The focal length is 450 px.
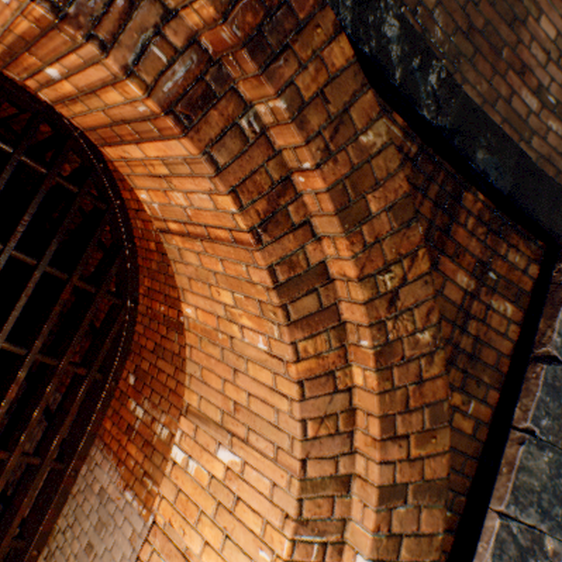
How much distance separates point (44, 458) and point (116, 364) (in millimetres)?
1011

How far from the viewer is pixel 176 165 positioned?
1.64 metres

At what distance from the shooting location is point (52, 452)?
401 cm

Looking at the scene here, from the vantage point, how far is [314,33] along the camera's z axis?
59.9 inches

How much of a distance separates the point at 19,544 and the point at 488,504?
13.0 ft

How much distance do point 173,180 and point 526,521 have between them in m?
2.26

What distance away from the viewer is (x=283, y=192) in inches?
67.8

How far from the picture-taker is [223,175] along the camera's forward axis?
1.56 metres

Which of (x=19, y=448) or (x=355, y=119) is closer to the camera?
(x=355, y=119)

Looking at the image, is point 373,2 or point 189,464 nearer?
point 373,2

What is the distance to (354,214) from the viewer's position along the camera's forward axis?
1.78 meters

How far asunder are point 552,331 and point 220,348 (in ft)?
5.47

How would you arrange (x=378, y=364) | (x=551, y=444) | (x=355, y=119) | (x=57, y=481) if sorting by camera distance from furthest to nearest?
(x=57, y=481)
(x=551, y=444)
(x=378, y=364)
(x=355, y=119)

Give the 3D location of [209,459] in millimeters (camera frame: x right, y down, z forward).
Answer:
(-376, 895, 2331)

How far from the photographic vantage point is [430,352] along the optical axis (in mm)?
2073

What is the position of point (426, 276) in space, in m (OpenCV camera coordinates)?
(0.61, -0.03, 2.02)

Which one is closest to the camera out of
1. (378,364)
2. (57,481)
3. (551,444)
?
(378,364)

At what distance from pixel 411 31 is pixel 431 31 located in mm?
314

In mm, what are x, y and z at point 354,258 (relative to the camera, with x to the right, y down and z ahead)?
(278, -96, 1811)

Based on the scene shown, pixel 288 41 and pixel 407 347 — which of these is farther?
pixel 407 347

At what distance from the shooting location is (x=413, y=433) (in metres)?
2.06

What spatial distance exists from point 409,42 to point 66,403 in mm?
4036

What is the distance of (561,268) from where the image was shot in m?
2.55
